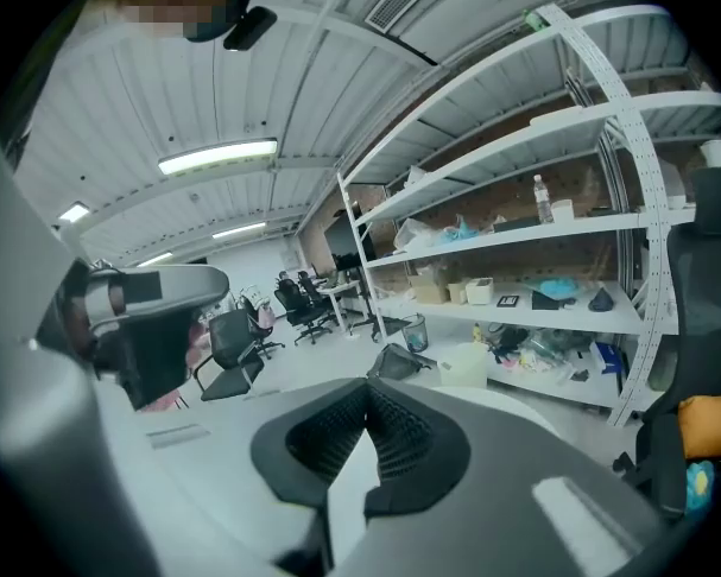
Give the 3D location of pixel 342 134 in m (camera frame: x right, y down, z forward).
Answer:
(-0.253, -2.046, 1.952)

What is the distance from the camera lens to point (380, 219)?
1.696m

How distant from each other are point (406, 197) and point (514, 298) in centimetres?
91.2

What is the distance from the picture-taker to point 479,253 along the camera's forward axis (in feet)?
4.285

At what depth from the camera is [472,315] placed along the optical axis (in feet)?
3.050

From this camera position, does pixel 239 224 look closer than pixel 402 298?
No

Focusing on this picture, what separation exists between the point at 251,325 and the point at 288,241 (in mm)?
3414

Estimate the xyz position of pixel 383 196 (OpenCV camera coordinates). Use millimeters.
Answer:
(264, -1105, 1995)

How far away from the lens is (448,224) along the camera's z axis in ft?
4.807

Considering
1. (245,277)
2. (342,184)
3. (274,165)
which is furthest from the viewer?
(245,277)

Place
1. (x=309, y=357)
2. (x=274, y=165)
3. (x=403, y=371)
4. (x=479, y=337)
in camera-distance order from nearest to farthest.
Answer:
1. (x=479, y=337)
2. (x=403, y=371)
3. (x=274, y=165)
4. (x=309, y=357)

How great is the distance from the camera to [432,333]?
159.2 cm

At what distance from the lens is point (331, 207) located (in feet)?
10.199

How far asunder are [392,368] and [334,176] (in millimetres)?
2709

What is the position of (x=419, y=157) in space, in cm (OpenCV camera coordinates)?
(50.8, -114.9, 131.1)

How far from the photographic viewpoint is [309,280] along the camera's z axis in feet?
10.122

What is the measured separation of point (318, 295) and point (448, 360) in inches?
100.39

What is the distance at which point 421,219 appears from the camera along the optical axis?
1.687 m

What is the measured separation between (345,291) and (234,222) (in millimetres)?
2890

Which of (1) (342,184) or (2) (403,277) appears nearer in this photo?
(1) (342,184)

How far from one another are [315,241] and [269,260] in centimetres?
166.5

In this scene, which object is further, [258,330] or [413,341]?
[258,330]

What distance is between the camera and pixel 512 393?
79.8 cm
